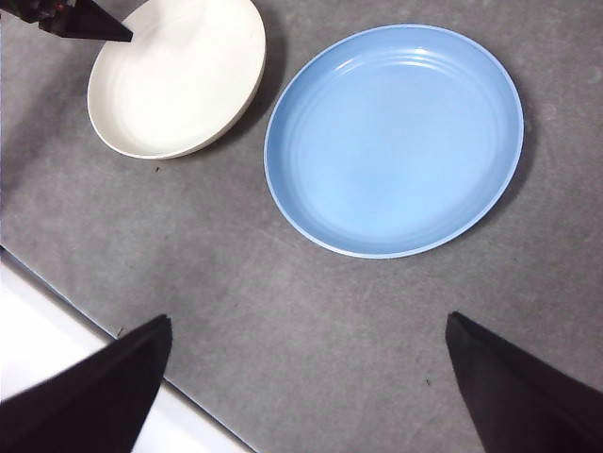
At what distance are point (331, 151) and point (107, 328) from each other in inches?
10.12

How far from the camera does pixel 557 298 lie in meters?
0.29

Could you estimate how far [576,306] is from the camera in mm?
281

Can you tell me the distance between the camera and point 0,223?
0.47 m

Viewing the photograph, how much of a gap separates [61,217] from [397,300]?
0.35 m

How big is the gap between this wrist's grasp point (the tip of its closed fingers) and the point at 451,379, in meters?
0.21

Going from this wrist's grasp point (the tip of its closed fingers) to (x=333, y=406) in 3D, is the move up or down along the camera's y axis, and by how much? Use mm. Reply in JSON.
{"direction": "down", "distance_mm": 102}

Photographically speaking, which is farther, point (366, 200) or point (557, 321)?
point (366, 200)

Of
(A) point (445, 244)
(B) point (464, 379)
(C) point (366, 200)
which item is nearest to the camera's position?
(B) point (464, 379)

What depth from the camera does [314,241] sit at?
330 millimetres

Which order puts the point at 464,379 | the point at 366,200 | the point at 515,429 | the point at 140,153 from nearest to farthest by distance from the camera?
the point at 515,429
the point at 464,379
the point at 366,200
the point at 140,153

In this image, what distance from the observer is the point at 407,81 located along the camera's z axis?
36.0 centimetres

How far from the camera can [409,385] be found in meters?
0.30

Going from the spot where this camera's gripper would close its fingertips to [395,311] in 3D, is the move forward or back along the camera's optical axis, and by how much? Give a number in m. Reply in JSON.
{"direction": "forward", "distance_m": 0.193}

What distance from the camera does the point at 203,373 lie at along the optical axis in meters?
0.35

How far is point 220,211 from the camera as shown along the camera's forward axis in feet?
1.27

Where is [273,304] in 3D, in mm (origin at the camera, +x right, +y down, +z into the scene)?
(-29, 65, 347)

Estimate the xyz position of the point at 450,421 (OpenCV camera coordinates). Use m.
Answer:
(0.095, 0.131, 0.285)

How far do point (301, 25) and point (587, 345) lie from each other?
36.1cm

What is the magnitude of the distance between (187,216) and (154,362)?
300 millimetres

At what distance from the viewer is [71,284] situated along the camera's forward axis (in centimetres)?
41.6

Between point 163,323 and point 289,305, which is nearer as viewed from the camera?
point 163,323

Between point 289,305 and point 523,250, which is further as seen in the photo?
point 289,305

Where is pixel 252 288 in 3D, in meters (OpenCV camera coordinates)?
(-0.048, 0.053, 0.357)

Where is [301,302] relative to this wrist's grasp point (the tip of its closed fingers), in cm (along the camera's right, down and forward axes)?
(-0.7, 3.2, 21.8)

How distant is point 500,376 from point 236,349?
281 millimetres

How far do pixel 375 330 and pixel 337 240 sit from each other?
74mm
